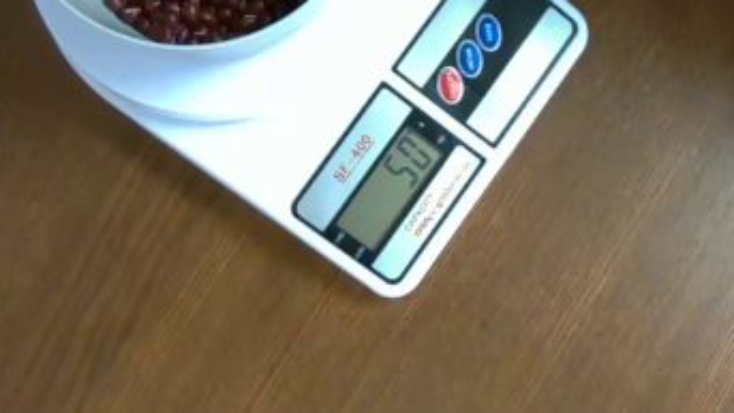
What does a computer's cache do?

It keeps recently or often used data close at hand so it can be reached faster.

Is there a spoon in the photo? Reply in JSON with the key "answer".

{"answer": "no"}

distance from camera to the surface at x=536, y=354 (millimeters)? Leave out the unit.

307

Compute the depth of the scale at x=435, y=140 in camera coordinates. In millimeters, please. Leave out the unit.

300

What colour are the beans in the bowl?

Dark red

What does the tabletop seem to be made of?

Wood

